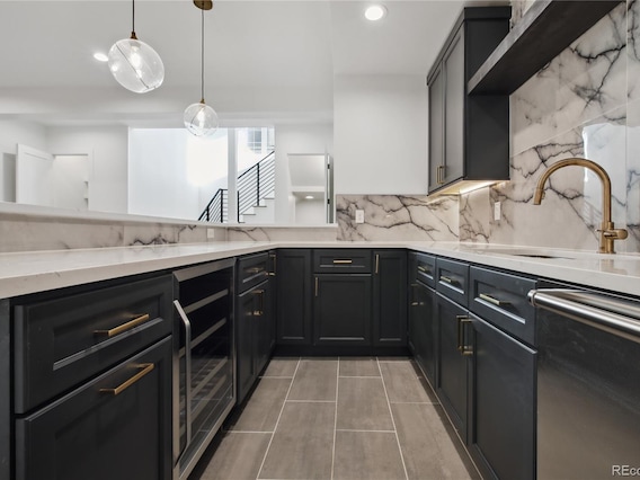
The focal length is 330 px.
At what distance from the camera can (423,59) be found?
9.00 ft

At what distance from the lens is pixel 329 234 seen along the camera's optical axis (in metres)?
3.26

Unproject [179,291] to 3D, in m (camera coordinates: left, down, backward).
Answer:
(0.47, 0.17, -1.11)

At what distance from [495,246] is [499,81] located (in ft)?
3.33

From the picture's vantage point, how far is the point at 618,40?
1.31 metres

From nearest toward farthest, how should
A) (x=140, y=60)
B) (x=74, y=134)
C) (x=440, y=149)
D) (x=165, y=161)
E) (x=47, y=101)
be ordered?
1. (x=140, y=60)
2. (x=440, y=149)
3. (x=47, y=101)
4. (x=74, y=134)
5. (x=165, y=161)

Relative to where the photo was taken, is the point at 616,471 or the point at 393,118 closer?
the point at 616,471

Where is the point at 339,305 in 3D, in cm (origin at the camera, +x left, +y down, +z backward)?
(-16, 52, -261)

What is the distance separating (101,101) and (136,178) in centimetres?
161

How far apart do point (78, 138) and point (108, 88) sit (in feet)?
7.33

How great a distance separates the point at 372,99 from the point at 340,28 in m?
0.80

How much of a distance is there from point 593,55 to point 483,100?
30.2 inches

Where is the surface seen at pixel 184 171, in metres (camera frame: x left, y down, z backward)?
(3.42, -1.72, -8.40)

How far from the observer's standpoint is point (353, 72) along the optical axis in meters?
2.99

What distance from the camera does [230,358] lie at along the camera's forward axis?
1629mm

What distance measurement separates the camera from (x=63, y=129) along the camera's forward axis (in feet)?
19.9

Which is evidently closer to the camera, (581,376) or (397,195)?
(581,376)

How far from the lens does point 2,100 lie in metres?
4.48

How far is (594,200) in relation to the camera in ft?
4.67

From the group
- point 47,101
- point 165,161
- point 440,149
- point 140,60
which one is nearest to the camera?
point 140,60

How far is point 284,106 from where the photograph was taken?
13.5 ft

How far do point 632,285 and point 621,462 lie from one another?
12.2 inches

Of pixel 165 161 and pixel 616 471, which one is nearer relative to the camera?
pixel 616 471
